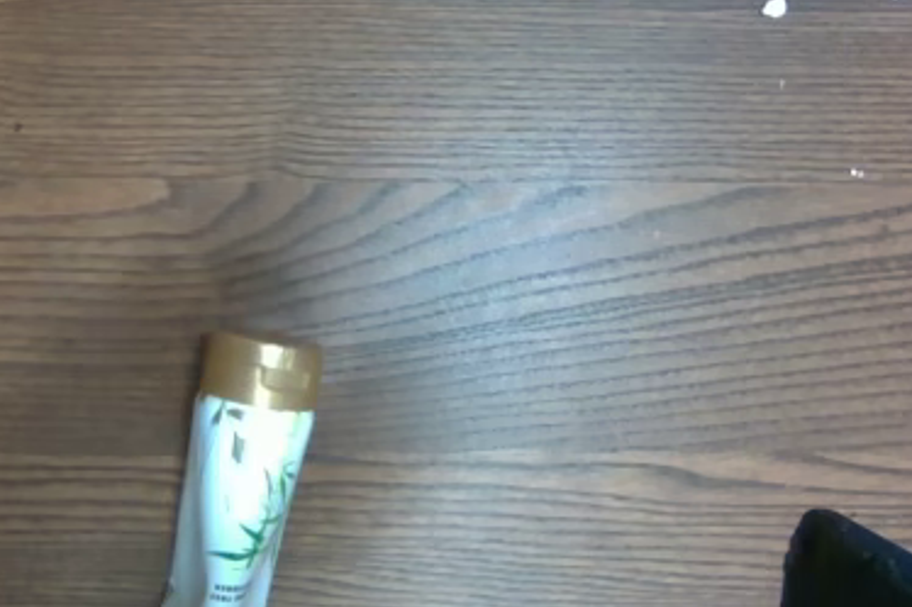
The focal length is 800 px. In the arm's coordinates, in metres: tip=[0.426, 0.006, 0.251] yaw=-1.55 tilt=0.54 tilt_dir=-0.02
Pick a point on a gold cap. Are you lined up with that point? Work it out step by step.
Gold cap: pixel (254, 366)
Spot straight below the gripper: (344, 397)
Gap right in the image ≈ -0.035 m
Gap up in the image ≈ 0.015 m
Image right, in the arm's axes = (cos(yaw), sin(yaw)) = (cos(-1.55), sin(-1.55)) = (0.021, -1.000)
Image up, in the arm's axes = (-sin(yaw), cos(yaw)) = (1.000, 0.021)
Move = gap right × image right + gap up × image up = -0.035 × (0.021, -1.000) + 0.015 × (1.000, 0.021) = (0.014, 0.035) m
Goal = tip + move = (0.426, 0.006) + (0.014, 0.035) = (0.440, 0.041) m
Length of the move = √(0.014² + 0.035²) = 0.038 m
Lined up (within 0.02 m)? 0.038 ≥ 0.02, so no
